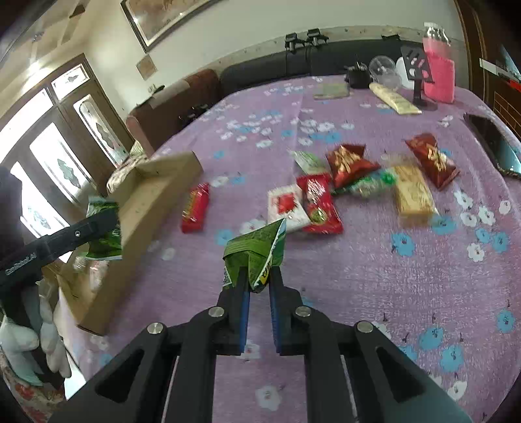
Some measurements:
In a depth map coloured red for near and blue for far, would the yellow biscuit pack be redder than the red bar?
Yes.
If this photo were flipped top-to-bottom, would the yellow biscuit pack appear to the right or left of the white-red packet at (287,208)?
Right.
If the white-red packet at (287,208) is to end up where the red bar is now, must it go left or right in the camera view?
Left.
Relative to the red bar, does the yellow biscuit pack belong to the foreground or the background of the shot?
The foreground.
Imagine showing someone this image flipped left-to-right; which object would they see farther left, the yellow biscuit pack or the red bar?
The yellow biscuit pack.
